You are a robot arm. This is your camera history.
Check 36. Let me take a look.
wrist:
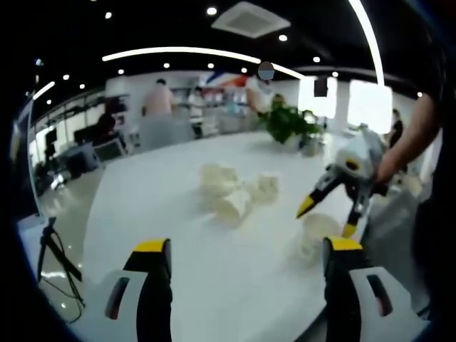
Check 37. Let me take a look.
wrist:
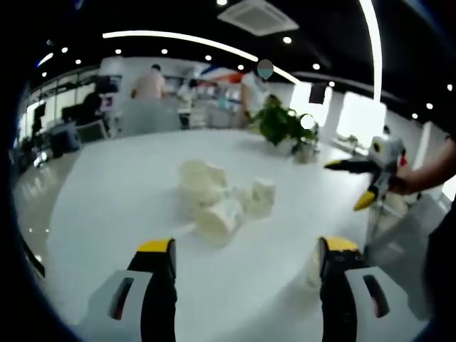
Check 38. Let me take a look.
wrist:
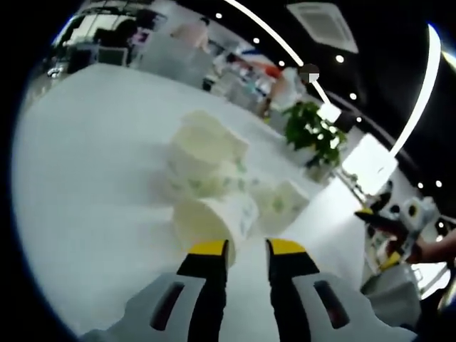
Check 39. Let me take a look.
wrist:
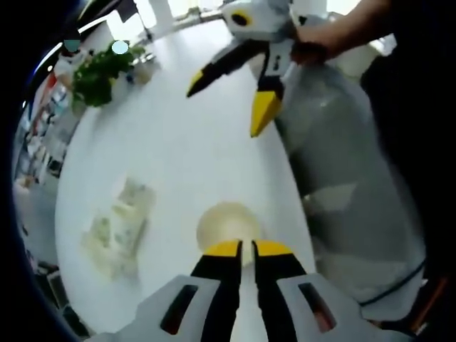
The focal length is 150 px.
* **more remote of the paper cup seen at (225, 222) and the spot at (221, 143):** The spot at (221, 143).
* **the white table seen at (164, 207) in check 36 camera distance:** 40.3 centimetres.
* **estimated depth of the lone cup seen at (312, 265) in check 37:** 15.8 centimetres.
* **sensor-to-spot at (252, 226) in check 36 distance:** 35.1 centimetres.
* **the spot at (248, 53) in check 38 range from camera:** 392.0 centimetres.
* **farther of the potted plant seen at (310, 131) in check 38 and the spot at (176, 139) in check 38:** The potted plant seen at (310, 131) in check 38.
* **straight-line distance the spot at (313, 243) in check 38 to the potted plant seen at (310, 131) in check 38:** 49.9 centimetres.
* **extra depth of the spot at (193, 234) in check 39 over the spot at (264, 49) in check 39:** 7.4 centimetres.
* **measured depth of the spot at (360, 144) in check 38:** 396.7 centimetres.
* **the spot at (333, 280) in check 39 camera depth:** 17.3 centimetres.
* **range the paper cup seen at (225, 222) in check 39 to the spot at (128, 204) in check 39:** 19.3 centimetres.
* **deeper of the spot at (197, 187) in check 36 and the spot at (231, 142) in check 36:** The spot at (231, 142) in check 36.
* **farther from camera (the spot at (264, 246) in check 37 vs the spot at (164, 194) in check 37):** The spot at (164, 194) in check 37.
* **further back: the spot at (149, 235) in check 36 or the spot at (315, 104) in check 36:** The spot at (315, 104) in check 36.
